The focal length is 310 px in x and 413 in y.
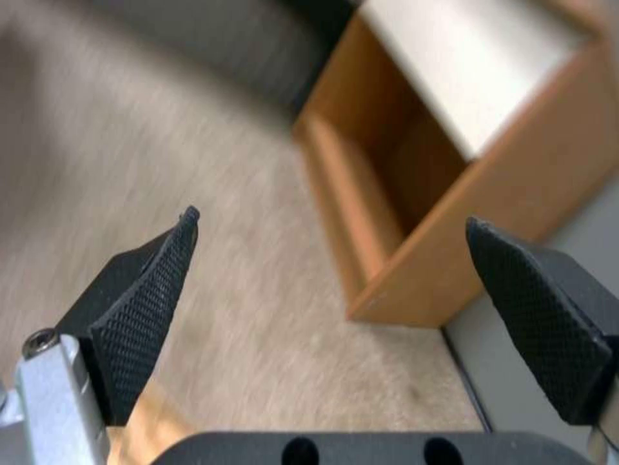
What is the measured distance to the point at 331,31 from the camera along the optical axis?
2.269 feet

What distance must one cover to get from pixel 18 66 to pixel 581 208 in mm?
825

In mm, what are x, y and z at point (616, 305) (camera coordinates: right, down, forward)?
(74, 13, 75)

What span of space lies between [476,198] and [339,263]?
21.6cm

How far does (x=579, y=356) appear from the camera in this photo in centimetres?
7.1

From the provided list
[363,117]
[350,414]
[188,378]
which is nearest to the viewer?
[188,378]

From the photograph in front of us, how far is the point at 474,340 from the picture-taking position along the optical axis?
630mm

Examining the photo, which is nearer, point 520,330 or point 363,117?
point 520,330

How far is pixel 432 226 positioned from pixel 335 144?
0.32 meters

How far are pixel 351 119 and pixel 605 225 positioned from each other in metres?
0.49

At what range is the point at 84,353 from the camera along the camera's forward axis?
0.07 meters

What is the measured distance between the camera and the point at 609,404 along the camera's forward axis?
68 mm

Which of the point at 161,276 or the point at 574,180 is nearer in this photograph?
the point at 161,276

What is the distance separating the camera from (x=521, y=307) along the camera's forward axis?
0.09m

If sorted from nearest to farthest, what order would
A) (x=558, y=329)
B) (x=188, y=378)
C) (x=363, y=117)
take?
(x=558, y=329)
(x=188, y=378)
(x=363, y=117)

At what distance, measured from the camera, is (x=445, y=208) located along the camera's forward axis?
0.40 meters

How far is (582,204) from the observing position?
49.7 centimetres

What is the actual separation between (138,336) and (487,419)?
67.3 cm

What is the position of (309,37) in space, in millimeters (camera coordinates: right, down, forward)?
(0, -325, 689)

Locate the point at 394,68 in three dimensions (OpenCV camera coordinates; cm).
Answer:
(18.8, -27.2, 68.3)

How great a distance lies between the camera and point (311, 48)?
705mm

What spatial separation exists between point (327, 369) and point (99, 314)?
328mm

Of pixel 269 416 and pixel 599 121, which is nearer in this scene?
pixel 269 416
